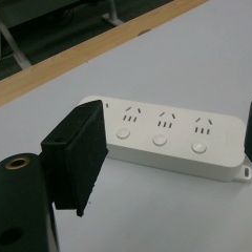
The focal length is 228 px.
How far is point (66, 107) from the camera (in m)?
0.331
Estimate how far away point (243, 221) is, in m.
0.214
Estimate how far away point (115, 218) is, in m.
0.226
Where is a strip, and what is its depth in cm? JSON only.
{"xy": [173, 142], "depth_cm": 24.2}
